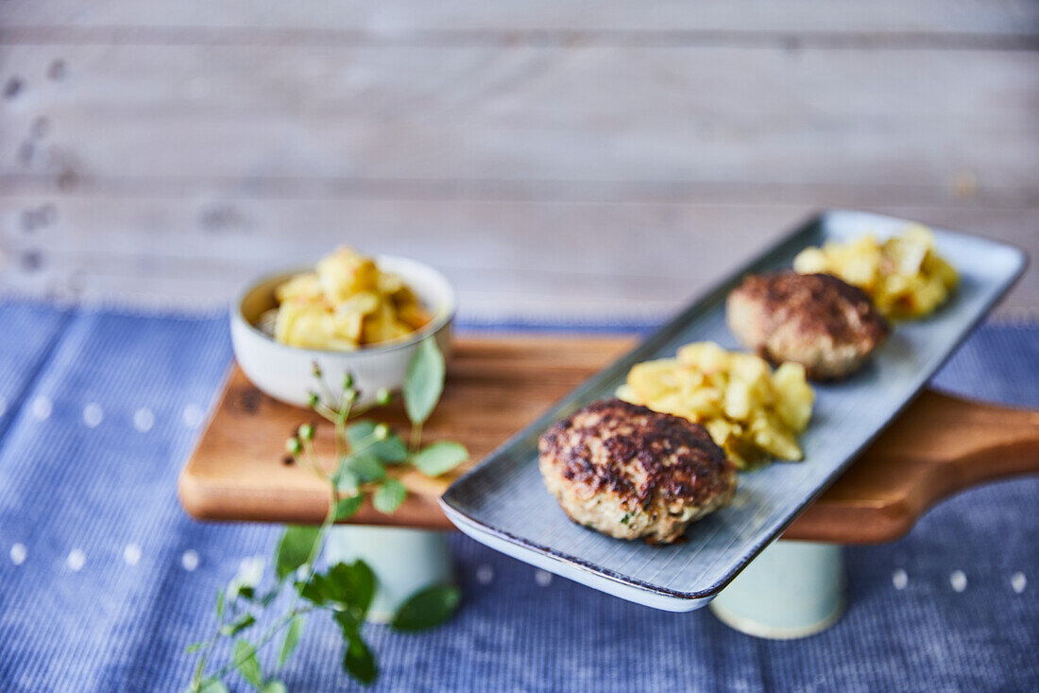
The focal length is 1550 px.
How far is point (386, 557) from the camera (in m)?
0.755
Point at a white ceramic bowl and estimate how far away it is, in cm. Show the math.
Pixel: (334, 365)
Edges: (235, 357), (453, 318)
Apparent size = √((453 - 235)² + (357 - 318)²) = 221 px
Physical size ≈ 10.7 cm
Distance from the camera = focal length · physical size / apparent size = 1550 · 10.7 / 221 = 75.0 cm
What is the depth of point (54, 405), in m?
0.935
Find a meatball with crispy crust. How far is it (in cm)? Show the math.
Pixel: (634, 471)
Edges: (540, 452), (734, 489)
Apparent size = √((734 - 540)² + (489 - 452)²) = 197 px
Physical size ≈ 8.4 cm
Distance from the camera = focal length · physical size / apparent size = 1550 · 8.4 / 197 = 66.1 cm
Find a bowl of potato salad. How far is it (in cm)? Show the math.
Pixel: (339, 324)
Edges: (235, 345), (453, 300)
Apparent size = √((453 - 235)² + (345 - 300)²) = 223 px
Physical size ≈ 10.8 cm
Distance from the camera = focal length · physical size / apparent size = 1550 · 10.8 / 223 = 75.1 cm
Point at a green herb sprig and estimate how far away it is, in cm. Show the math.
Pixel: (310, 540)
Edges: (253, 686), (437, 350)
Apparent size = √((437 - 253)² + (686 - 350)²) = 383 px
Physical size ≈ 17.8 cm
Distance from the camera = focal length · physical size / apparent size = 1550 · 17.8 / 383 = 72.0 cm
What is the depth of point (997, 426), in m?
0.751
